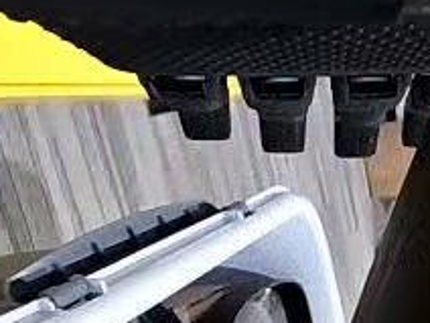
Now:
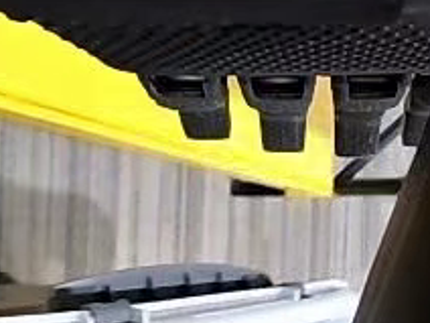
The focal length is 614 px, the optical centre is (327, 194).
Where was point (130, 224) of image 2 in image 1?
[58, 173]
